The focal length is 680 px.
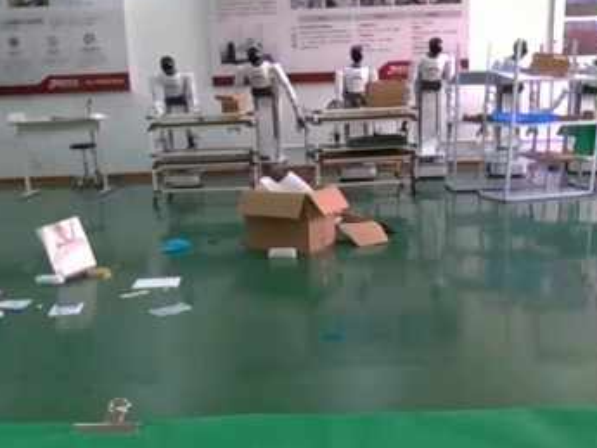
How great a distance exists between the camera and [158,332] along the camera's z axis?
132.09 inches

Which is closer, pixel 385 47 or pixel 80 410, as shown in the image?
pixel 80 410

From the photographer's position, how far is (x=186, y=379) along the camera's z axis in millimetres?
2815

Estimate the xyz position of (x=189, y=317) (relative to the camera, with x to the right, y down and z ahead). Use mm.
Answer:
(-574, 497, 3580)

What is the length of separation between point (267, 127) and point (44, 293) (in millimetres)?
3901

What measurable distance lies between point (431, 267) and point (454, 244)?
2.103 feet

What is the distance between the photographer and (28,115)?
7529 millimetres

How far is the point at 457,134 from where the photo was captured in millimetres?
7388

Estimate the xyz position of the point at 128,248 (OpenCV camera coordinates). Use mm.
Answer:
(-1251, 186, 5071)

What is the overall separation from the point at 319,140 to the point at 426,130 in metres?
1.172

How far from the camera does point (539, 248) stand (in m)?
4.842

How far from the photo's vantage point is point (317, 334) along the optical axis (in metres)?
3.285

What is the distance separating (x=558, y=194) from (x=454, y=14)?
7.623ft

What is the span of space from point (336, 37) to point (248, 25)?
954 millimetres

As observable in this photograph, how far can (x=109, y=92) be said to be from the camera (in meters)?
7.550

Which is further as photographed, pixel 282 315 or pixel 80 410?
pixel 282 315

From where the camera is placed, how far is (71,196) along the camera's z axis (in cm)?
731.0

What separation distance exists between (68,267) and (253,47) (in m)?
4.104

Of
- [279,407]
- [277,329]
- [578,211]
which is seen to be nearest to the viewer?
[279,407]

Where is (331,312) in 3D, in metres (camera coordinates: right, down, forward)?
(0.176, 0.474, 3.598)

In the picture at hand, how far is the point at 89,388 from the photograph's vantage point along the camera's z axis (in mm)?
2737

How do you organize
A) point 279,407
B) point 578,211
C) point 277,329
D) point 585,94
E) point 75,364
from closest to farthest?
1. point 279,407
2. point 75,364
3. point 277,329
4. point 578,211
5. point 585,94

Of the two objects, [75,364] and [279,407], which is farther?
[75,364]
